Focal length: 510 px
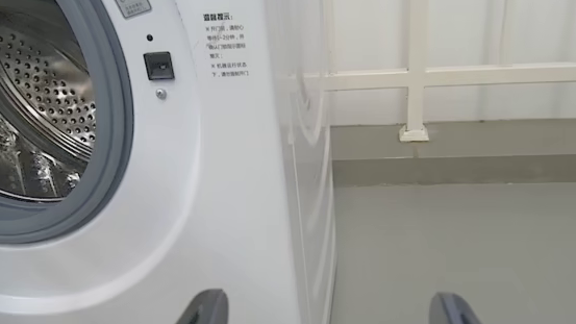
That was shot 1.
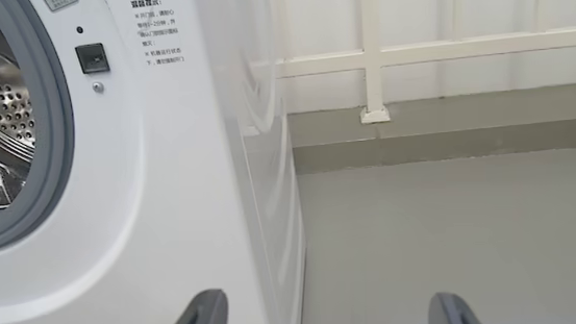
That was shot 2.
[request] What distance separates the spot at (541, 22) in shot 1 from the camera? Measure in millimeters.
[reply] 1155 mm
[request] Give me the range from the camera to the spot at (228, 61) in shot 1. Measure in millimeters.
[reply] 392 mm
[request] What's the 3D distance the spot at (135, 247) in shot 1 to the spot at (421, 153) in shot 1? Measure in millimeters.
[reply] 822 mm
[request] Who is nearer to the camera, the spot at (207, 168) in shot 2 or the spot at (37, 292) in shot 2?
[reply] The spot at (207, 168) in shot 2
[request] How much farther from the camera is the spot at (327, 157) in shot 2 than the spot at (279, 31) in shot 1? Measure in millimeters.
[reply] 783 mm
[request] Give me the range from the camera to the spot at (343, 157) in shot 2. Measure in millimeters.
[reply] 1188 mm
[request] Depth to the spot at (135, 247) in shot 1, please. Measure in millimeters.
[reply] 496 mm
